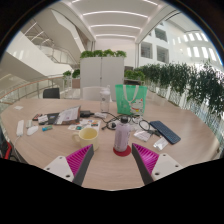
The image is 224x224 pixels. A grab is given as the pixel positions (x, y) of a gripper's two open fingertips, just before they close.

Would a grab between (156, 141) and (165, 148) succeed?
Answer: Yes

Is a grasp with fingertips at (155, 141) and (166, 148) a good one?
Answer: Yes

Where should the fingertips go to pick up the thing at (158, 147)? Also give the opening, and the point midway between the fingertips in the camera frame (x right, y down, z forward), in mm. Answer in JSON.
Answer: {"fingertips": [[156, 141], [165, 148]], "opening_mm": 80, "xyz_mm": [279, 192, 421]}

